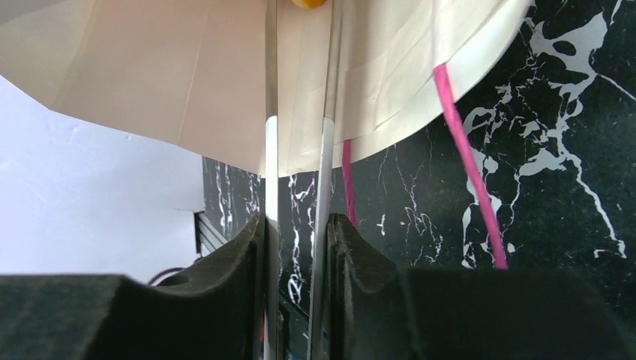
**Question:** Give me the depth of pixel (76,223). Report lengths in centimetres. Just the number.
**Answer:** 59.3

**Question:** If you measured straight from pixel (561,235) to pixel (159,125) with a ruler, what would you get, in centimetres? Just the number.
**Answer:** 20.7

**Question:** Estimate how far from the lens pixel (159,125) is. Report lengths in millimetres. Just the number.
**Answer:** 178

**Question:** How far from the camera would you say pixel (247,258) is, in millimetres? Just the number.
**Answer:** 100

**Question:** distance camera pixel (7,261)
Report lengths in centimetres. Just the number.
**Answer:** 55.0

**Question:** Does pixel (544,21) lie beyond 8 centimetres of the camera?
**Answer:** Yep

